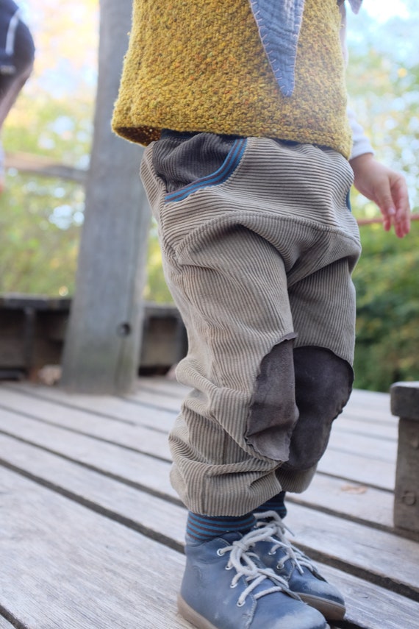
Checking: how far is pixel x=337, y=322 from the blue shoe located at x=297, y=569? Roughly 25.2 cm
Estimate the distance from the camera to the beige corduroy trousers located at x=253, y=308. Roughly 92.1 cm
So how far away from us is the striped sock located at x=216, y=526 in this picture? Roughly 97.8 cm
